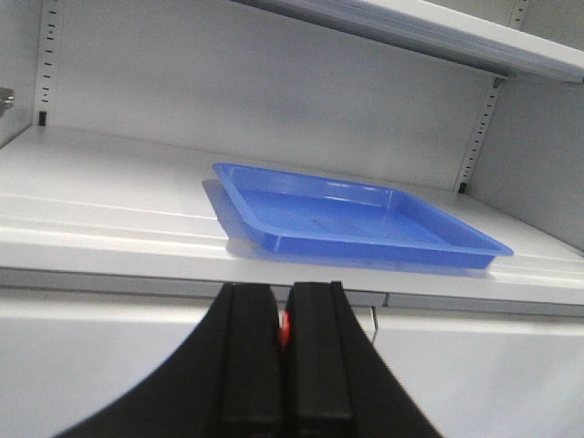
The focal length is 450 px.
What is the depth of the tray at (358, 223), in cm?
53.4
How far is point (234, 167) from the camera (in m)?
0.63
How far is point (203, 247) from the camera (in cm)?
43.7
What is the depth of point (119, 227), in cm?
43.3
